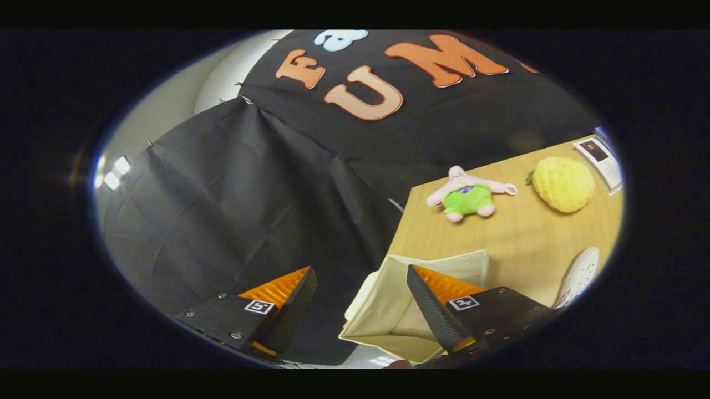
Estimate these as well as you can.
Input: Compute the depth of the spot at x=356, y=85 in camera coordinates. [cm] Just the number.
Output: 56.5
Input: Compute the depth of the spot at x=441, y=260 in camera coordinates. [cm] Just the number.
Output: 23.5
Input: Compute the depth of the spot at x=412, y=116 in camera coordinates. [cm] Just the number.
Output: 60.2
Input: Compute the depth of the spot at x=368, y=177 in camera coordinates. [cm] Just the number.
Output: 97.5
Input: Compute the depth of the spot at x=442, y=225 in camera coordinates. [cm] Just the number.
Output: 48.6
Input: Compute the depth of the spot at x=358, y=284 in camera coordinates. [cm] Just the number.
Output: 100.7
